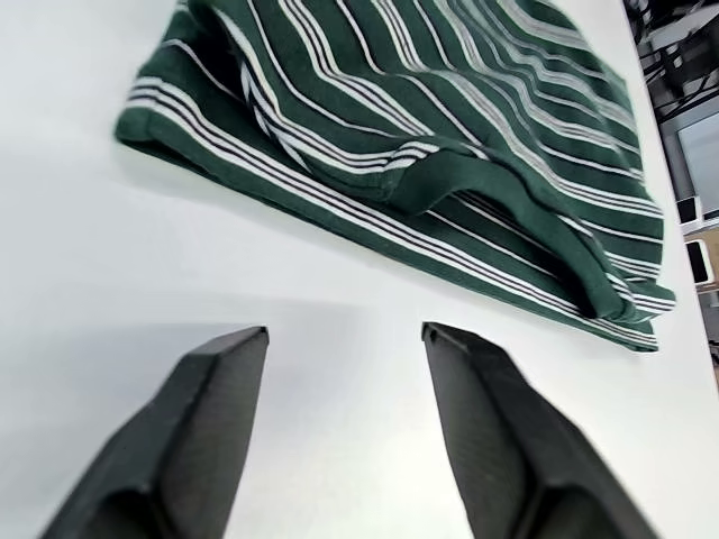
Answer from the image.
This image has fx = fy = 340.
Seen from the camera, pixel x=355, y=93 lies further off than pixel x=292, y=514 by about 1.4 inches.
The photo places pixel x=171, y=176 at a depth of 4.6 inches.
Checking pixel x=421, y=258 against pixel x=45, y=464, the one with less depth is pixel x=45, y=464.
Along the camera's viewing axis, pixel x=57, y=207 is 4.0 inches out.
